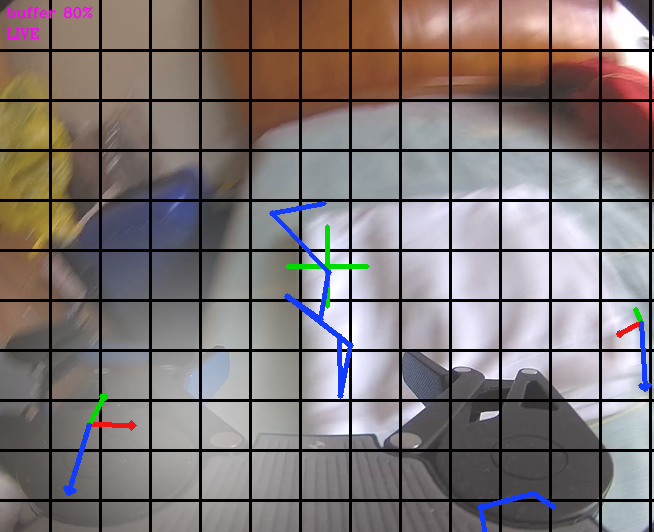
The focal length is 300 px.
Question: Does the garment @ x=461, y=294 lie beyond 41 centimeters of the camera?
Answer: no

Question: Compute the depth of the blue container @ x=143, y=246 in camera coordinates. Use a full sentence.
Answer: Judging by eye, the blue container @ x=143, y=246 is 58.8 centimeters from the camera.

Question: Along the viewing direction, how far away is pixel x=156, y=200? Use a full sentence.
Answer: In this image, the depth of pixel x=156, y=200 is roughly 54.6 centimeters.

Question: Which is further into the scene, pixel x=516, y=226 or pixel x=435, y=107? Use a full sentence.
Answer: Looking at pixel x=516, y=226 and pixel x=435, y=107, the one further back is pixel x=435, y=107.

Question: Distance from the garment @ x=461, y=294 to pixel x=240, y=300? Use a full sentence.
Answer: In the real scene, pixel x=240, y=300 and the garment @ x=461, y=294 are separated by 18.0 centimeters, point to point.

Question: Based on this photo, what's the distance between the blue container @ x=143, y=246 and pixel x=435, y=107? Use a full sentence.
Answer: distance from the blue container @ x=143, y=246 to pixel x=435, y=107 is roughly 70.6 centimeters

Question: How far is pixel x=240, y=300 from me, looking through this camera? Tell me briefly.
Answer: The camera sees pixel x=240, y=300 at a depth of 26.2 centimeters.

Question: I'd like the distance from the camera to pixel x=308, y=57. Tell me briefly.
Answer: Looking through the camera, pixel x=308, y=57 is about 62.4 centimeters away.

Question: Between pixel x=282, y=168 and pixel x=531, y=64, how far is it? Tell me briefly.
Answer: The estimated distance from pixel x=282, y=168 to pixel x=531, y=64 is 86.9 centimeters.

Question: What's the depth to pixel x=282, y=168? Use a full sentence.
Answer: From the viewpoint of this photo, pixel x=282, y=168 is 44.0 centimeters away.

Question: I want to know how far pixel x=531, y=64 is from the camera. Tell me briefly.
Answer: The distance from the camera to pixel x=531, y=64 is 57.4 centimeters.

